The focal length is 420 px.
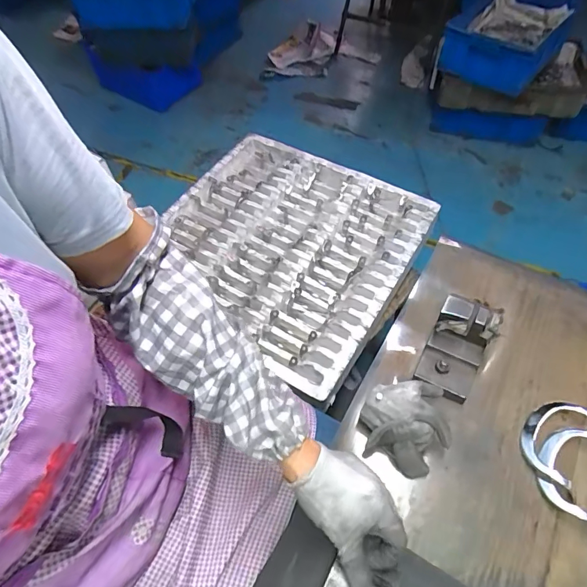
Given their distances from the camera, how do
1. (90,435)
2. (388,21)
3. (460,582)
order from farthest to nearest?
(388,21), (460,582), (90,435)

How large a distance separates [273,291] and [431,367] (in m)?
0.42

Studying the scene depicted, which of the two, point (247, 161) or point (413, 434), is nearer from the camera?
point (413, 434)

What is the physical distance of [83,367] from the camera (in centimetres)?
29.3

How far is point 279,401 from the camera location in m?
0.40

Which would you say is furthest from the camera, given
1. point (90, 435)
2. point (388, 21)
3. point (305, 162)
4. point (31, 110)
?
point (388, 21)

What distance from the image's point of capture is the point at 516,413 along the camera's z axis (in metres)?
0.48

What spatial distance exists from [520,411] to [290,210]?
68.4 cm

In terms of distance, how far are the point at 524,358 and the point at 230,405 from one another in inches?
14.71

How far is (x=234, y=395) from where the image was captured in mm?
378

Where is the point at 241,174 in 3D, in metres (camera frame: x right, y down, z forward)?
(-0.134, -0.307, 1.080)

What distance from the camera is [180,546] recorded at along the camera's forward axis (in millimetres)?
458

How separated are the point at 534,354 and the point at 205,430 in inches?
16.46

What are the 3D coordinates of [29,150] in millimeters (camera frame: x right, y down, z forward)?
(-160, -87, 254)

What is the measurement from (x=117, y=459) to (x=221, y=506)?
153 millimetres

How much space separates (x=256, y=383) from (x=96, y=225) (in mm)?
184

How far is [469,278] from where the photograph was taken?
0.58m

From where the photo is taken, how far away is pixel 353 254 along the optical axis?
93.0 centimetres

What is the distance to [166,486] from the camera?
1.470 feet

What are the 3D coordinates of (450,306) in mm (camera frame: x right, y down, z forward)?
(177, 15, 473)

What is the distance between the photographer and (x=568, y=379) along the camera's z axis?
0.50 metres

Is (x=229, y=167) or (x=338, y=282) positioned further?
(x=229, y=167)

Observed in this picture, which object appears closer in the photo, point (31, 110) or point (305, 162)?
point (31, 110)
